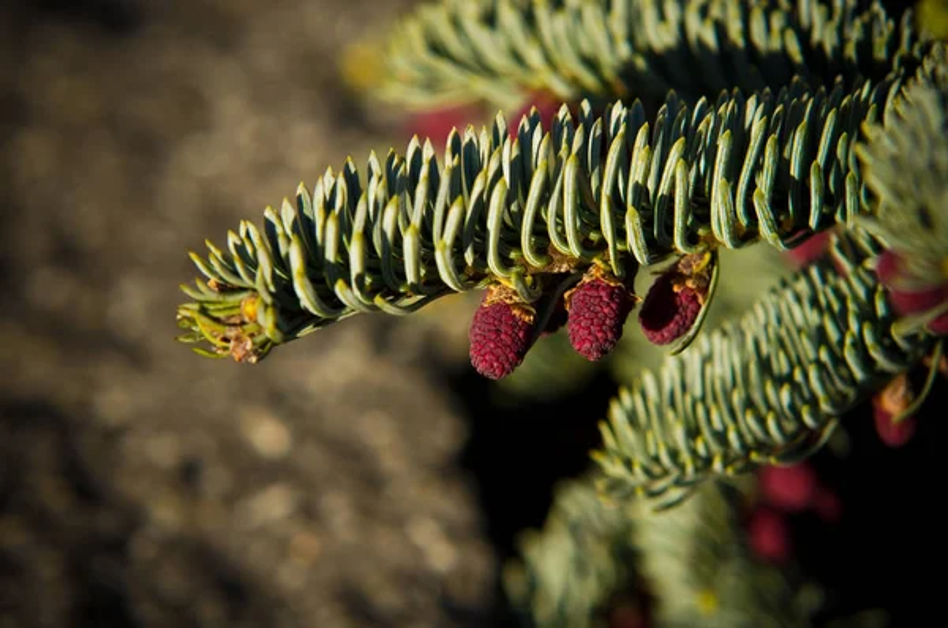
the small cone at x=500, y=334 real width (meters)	0.008
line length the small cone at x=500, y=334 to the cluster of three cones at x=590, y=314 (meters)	0.012
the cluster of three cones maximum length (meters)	0.031
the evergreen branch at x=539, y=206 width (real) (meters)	0.021
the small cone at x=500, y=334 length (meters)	0.012
